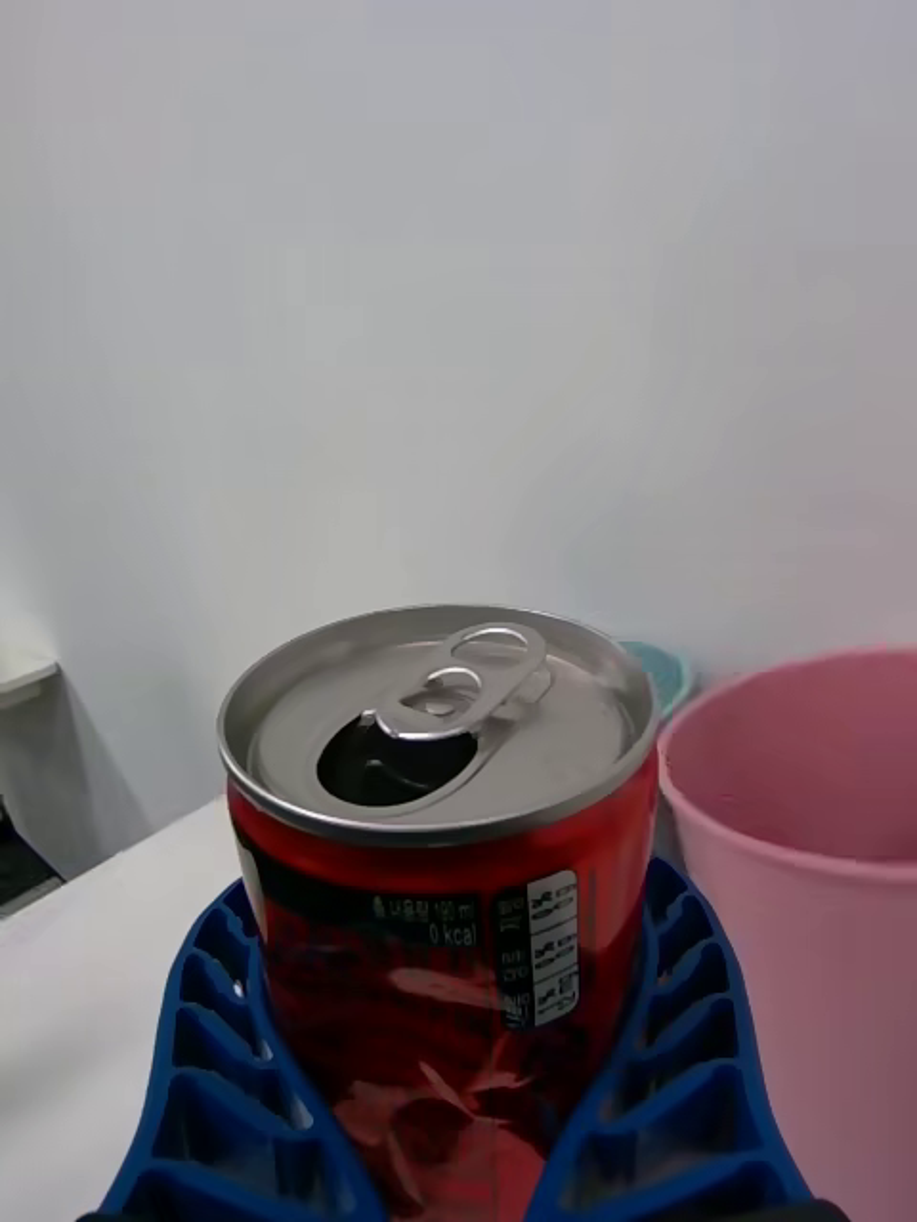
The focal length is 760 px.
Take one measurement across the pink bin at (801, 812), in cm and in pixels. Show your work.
Actual span ≈ 19.0 cm
Edge pixels: (789, 665), (789, 1142)
Apparent span = 1142 - 665 = 477 px
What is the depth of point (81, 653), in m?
1.317
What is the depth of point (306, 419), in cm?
60.2
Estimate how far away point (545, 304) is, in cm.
40.9
